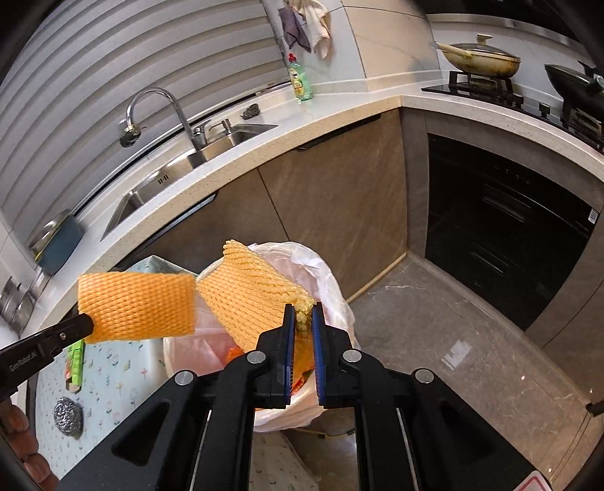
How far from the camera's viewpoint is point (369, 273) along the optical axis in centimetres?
96.2

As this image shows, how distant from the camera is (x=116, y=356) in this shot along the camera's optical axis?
0.24 m

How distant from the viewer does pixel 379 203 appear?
77.2 cm

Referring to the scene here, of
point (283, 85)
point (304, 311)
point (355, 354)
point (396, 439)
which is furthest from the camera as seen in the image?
point (283, 85)

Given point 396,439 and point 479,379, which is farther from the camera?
point 479,379

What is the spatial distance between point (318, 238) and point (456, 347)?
69.7 centimetres

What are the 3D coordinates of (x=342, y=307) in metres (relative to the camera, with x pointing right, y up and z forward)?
(0.039, -0.054, 0.233)

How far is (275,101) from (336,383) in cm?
113.4

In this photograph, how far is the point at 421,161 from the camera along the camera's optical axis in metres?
0.68

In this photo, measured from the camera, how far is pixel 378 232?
852 mm

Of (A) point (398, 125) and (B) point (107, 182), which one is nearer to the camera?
(A) point (398, 125)

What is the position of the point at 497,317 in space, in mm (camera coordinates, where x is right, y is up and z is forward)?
(807, -263, 701)

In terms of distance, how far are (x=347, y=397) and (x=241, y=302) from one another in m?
0.12

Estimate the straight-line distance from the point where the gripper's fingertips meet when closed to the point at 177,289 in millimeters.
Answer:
135

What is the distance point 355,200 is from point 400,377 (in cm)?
68.2

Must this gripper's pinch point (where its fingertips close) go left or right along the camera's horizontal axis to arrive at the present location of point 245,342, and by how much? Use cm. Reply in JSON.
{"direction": "left", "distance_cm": 3.9}

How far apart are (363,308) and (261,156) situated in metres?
0.78

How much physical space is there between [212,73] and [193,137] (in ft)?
1.15

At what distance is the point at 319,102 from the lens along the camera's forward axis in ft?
2.24

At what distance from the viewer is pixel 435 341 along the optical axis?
0.78 m

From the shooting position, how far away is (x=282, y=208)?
1.913 feet

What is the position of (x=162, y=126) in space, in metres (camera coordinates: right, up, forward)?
(-0.602, 0.545, 0.761)

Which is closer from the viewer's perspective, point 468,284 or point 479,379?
point 479,379

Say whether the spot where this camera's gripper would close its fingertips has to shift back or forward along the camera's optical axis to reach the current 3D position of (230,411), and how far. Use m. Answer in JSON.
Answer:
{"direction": "back", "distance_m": 0.079}

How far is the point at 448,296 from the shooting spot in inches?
34.87

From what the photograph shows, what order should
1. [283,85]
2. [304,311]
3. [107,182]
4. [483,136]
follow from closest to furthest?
[304,311], [483,136], [107,182], [283,85]

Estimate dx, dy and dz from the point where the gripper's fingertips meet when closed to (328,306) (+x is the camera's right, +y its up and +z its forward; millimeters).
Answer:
(25, -19, 111)
